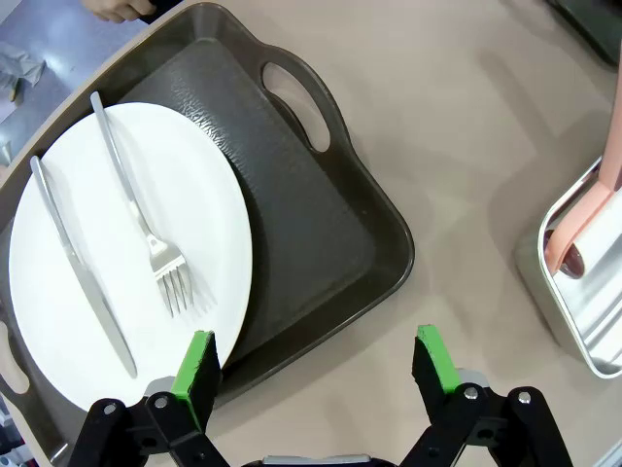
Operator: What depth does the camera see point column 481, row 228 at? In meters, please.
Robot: 0.231 meters.
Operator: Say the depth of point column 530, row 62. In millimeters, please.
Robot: 239 millimeters.
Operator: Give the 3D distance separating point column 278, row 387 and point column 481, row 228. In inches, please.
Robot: 7.2 inches.
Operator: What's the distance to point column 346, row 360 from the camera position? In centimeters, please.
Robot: 23.3 centimeters.
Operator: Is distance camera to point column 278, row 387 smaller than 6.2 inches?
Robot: No.
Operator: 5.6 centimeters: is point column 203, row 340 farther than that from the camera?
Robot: Yes.
